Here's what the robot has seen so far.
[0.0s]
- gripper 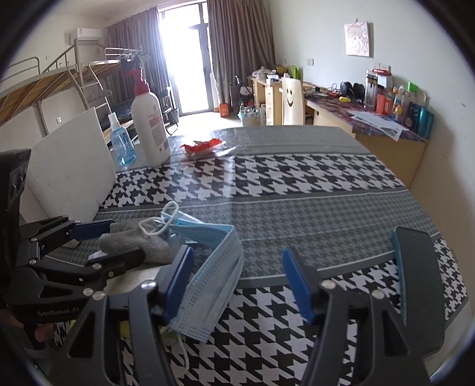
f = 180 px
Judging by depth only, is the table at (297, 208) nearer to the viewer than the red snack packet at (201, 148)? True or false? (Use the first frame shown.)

True.

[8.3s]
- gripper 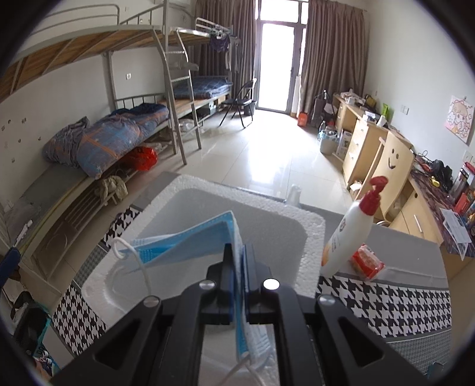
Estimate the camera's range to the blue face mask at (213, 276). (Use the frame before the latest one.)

About 4.9 in.

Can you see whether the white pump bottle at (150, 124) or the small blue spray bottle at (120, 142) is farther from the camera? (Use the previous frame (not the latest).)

The small blue spray bottle.

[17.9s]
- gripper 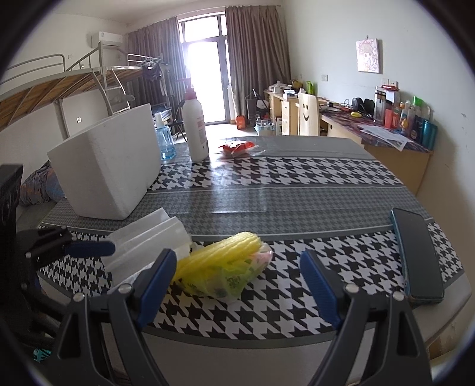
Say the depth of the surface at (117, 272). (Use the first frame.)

About 4.3 in.

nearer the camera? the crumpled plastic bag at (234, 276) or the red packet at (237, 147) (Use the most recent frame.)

The crumpled plastic bag.

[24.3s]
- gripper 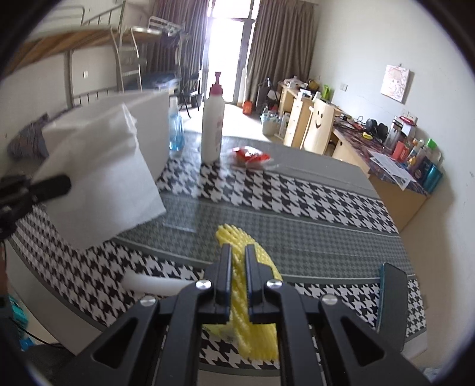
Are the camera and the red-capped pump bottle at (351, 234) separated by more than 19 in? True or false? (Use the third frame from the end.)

False.

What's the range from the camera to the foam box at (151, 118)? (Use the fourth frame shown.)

About 9.2 in.

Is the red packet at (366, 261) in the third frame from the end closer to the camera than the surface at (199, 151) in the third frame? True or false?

True.

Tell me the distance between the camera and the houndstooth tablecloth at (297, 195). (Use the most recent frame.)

About 13.5 in.

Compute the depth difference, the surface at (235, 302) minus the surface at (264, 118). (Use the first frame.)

About -83.9 in.

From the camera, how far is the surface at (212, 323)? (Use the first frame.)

About 4.6 in.

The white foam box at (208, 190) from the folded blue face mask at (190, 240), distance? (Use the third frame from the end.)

About 3.3 in.

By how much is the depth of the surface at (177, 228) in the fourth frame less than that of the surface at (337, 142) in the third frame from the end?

70.5 in.

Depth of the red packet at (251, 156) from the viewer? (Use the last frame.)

About 15.0 in.

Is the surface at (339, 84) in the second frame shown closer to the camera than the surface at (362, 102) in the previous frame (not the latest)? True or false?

False.

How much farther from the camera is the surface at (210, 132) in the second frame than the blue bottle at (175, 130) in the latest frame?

82.8 in.

